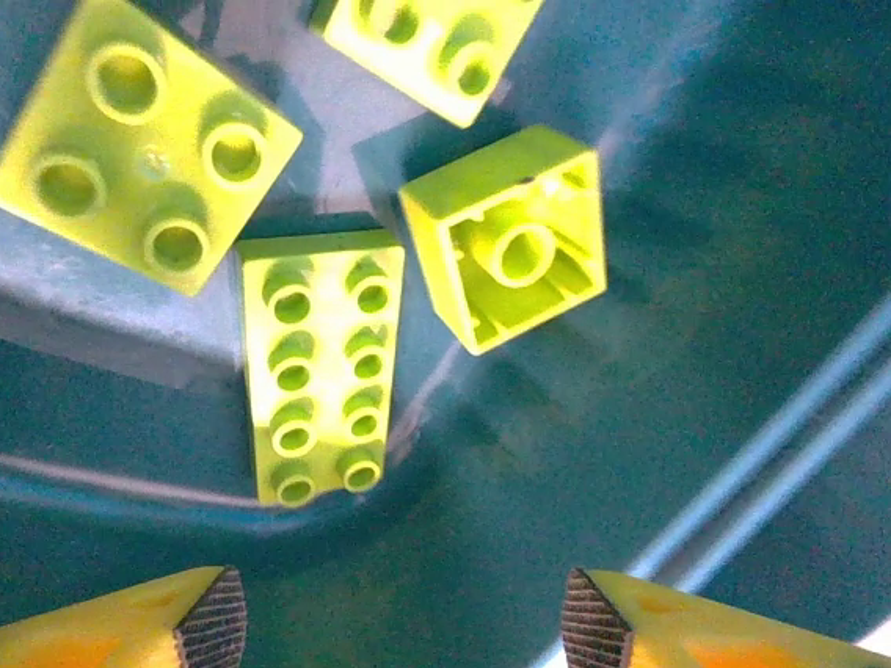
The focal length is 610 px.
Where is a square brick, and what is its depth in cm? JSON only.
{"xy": [141, 145], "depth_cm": 8.3}
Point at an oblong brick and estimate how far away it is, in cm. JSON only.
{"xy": [317, 369], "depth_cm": 12.7}
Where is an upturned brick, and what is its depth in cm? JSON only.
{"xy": [513, 259], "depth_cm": 12.1}
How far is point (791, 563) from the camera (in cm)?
24.6
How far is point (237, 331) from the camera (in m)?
0.126
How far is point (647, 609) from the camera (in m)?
0.074
